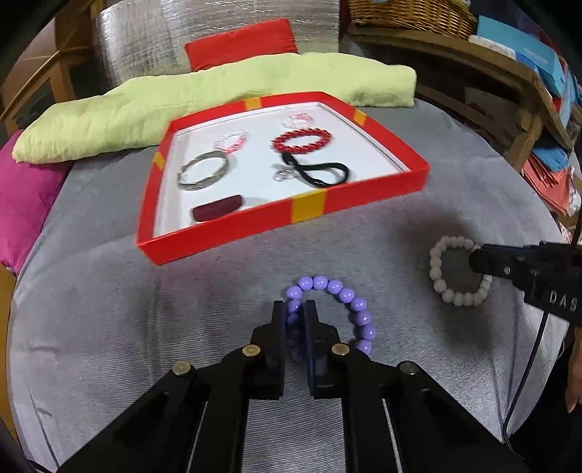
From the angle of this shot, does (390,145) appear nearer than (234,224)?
No

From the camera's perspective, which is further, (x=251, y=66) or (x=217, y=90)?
(x=251, y=66)

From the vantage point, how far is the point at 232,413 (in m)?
0.05

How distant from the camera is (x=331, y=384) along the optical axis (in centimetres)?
6.8

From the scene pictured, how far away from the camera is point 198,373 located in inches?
2.74

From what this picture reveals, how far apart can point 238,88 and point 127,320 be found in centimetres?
36.2

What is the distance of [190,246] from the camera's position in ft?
0.51

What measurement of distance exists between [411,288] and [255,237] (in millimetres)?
119

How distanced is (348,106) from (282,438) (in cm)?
36.5

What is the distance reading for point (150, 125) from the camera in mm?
263

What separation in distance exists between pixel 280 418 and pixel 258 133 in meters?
0.30

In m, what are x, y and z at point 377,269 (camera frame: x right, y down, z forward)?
(0.059, 0.014, 0.144)

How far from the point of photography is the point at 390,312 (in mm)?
126

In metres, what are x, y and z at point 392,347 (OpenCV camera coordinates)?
(0.060, 0.058, 0.113)

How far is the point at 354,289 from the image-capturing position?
13.7 centimetres

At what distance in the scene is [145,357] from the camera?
11.3 centimetres

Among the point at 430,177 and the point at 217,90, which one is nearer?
the point at 430,177

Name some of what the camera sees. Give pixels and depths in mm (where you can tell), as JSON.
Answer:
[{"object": "red bead bracelet", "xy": [302, 140]}, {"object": "red tray", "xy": [309, 211], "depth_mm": 168}, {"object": "purple bracelet", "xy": [347, 294]}, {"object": "grey cloth", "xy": [109, 328], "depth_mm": 123}]
